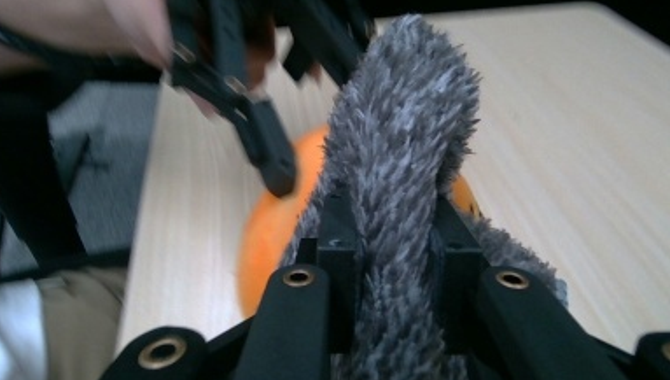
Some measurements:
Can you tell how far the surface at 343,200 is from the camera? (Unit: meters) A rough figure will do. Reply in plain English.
The distance between the lens and the surface at 343,200 is 0.09m.

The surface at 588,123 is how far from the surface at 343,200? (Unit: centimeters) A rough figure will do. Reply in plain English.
In the real scene, the surface at 343,200 and the surface at 588,123 are separated by 37cm, point to point.

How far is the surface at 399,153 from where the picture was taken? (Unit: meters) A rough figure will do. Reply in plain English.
From the lens, the surface at 399,153 is about 0.08m away.

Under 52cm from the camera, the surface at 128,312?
yes

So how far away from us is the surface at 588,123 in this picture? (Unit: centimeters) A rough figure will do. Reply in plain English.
The depth of the surface at 588,123 is 36cm.

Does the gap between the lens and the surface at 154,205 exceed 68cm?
no

